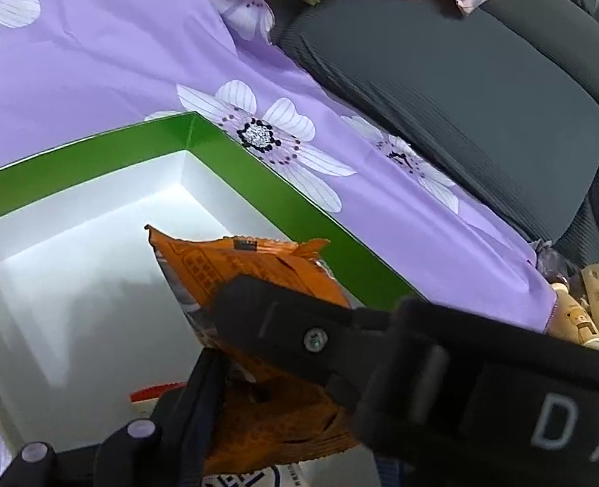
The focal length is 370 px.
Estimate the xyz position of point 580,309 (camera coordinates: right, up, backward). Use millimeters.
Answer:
(390, -84, -403)

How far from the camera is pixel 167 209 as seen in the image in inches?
10.93

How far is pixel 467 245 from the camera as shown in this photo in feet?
1.443

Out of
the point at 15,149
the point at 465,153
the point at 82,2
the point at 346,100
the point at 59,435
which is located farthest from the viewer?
the point at 346,100

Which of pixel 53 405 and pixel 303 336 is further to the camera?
pixel 53 405

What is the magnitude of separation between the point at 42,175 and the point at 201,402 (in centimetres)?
18.4

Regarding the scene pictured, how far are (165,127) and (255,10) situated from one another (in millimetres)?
385

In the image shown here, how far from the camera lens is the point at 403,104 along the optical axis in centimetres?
61.0

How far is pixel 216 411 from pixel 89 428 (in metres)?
0.117

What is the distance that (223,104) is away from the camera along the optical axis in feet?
1.372

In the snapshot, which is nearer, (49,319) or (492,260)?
(49,319)

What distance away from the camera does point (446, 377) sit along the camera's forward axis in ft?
0.116

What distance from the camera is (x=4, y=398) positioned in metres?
0.139

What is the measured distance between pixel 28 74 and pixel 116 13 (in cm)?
15.7

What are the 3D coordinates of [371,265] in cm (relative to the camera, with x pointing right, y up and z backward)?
(4.2, -1.3, -21.6)

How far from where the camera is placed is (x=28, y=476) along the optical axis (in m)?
0.050

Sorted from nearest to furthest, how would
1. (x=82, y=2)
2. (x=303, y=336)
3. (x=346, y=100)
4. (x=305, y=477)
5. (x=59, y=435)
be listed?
(x=303, y=336)
(x=59, y=435)
(x=305, y=477)
(x=82, y=2)
(x=346, y=100)

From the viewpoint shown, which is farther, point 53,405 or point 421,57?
point 421,57

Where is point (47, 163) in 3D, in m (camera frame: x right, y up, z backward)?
(-0.149, 0.050, -0.180)

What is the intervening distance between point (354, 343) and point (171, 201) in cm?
25.3

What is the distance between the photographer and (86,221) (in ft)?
0.775

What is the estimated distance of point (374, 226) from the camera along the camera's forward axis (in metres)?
0.384

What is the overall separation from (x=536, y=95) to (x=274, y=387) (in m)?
0.727
